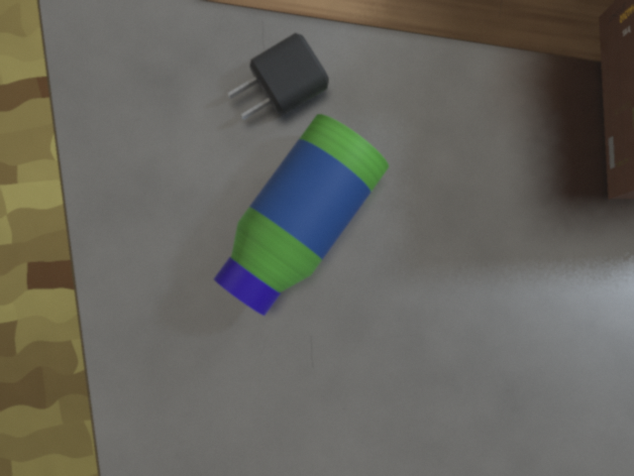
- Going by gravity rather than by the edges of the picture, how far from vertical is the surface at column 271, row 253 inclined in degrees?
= 65
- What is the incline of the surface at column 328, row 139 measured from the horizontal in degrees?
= 22
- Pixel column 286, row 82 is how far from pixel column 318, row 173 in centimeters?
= 5.6
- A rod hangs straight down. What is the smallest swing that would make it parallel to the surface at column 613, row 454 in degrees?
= 90
